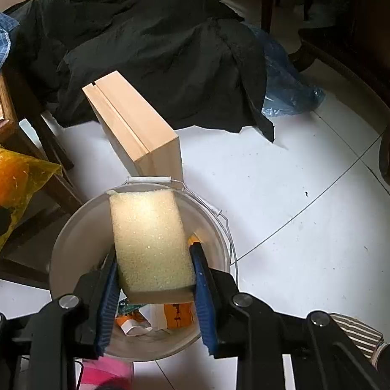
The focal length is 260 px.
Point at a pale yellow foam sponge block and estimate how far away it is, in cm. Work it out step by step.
Position in the image: (150, 241)
Endpoints: (116, 253), (187, 242)
Size in pixels = √((187 - 116)² + (253 - 242)²) = 72 px
Real size ≈ 3.0 cm
Distance from the camera = focal length × real size / size in pixels = 260 × 3.0 / 72 = 10.8 cm
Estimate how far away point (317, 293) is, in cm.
46.9
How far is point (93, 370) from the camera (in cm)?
41.7
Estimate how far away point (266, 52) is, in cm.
60.6
